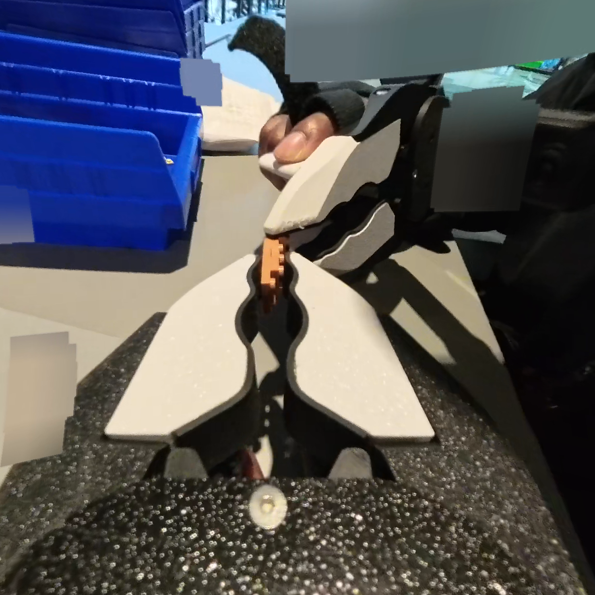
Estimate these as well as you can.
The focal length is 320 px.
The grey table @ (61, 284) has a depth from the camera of 224 mm.
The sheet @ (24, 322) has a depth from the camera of 196 mm.
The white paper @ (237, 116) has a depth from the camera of 420 mm.
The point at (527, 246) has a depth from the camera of 297 mm.
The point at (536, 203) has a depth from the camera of 184 mm.
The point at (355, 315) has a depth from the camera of 96 mm.
